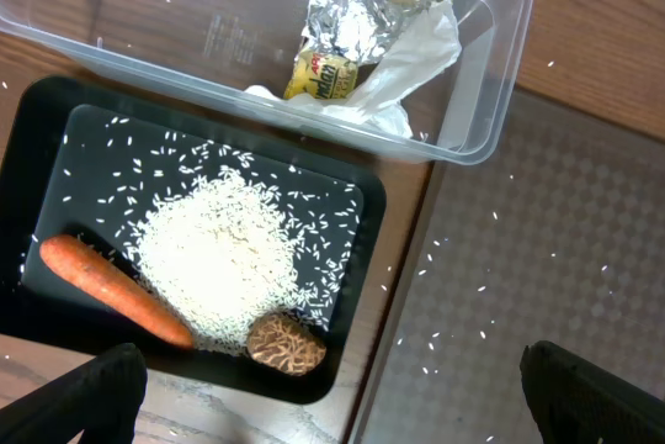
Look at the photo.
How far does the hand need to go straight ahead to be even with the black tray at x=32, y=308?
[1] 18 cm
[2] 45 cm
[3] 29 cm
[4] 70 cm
[1] 18 cm
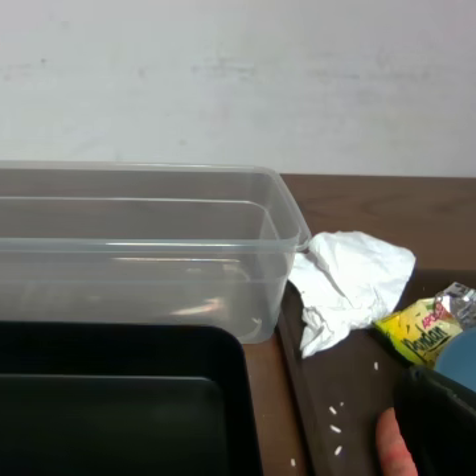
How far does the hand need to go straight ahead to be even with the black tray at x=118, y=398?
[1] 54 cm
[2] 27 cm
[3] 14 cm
[3] 14 cm
